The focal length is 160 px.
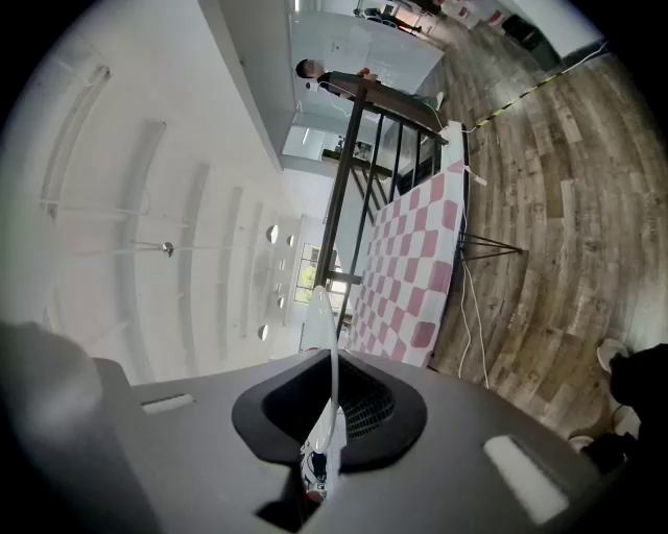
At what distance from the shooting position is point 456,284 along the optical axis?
104.5 cm

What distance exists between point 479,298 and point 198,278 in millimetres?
4647

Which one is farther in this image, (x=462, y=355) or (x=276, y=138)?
(x=276, y=138)

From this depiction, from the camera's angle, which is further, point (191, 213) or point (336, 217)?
point (191, 213)

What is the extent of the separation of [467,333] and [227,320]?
5519mm

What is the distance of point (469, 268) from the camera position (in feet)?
3.106

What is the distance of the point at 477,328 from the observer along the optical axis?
79.2 cm

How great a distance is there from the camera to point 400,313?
1.691 feet

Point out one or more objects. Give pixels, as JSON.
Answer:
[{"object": "plate", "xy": [321, 343]}]

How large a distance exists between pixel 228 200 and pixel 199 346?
151.50 inches

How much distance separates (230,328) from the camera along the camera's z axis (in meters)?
4.390

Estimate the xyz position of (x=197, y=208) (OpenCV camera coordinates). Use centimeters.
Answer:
(-277.3, -127.7, 248.9)

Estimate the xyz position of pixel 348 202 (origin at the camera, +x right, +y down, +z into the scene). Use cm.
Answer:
(22.3, -111.7, 246.3)

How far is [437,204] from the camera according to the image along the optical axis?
0.407 meters

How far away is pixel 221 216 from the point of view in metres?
3.387

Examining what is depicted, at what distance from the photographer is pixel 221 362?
12.822 feet

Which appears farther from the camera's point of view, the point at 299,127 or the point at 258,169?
the point at 299,127

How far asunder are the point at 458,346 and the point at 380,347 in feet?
2.630
